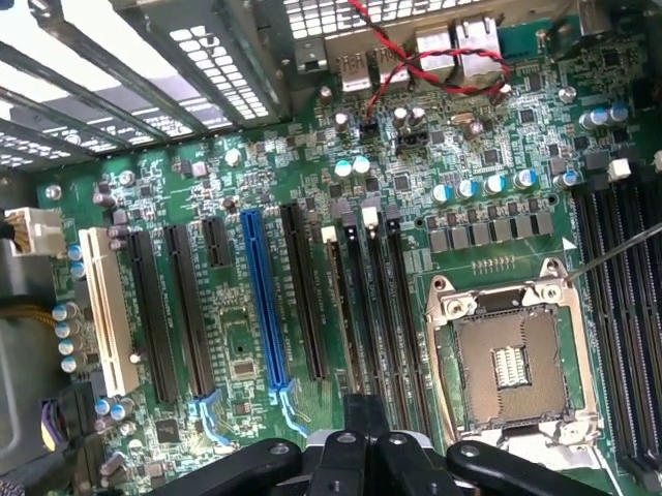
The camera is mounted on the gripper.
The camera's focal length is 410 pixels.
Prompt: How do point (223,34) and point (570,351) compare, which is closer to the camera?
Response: Point (223,34) is in front.

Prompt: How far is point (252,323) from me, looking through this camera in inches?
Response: About 8.4 inches.

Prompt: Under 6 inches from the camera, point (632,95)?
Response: no

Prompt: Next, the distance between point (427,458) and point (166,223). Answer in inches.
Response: Close to 7.0 inches.

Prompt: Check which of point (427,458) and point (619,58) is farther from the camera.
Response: Point (619,58) is the more distant one.

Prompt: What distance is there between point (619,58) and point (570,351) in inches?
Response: ~5.8 inches

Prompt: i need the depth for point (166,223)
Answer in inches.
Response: It's about 8.5 inches away.

